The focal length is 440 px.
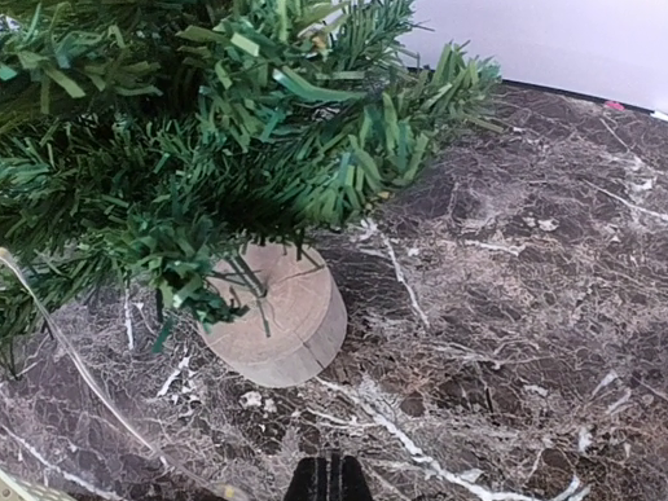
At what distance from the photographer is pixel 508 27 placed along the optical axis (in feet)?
1.282

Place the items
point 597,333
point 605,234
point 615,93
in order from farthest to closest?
point 615,93 > point 605,234 > point 597,333

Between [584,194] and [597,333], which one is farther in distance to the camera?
[584,194]

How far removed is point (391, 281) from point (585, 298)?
0.144 m

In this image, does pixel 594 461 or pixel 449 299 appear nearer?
pixel 594 461

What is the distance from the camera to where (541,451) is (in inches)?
9.16

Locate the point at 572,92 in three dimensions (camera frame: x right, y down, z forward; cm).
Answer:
(26.0, -17.1, 41.3)

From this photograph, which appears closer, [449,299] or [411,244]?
[449,299]

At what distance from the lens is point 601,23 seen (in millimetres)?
336

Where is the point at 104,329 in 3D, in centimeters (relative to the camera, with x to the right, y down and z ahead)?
(-20.7, 7.1, 35.9)

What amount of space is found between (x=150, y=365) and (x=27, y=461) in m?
0.159

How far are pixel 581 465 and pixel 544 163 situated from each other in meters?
0.246

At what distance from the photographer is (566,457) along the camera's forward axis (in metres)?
0.226

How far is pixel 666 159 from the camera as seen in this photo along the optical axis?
1.058 feet

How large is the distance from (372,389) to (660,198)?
286 millimetres

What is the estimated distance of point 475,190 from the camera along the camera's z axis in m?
0.352

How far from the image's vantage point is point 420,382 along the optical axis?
10.92 inches

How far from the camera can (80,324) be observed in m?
0.369

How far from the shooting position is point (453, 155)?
378 mm

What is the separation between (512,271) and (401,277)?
0.082 m

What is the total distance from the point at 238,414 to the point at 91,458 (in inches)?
5.40

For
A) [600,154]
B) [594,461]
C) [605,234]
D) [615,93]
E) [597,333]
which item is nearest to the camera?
[594,461]

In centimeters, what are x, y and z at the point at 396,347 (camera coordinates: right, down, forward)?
(4.3, 6.6, 29.4)
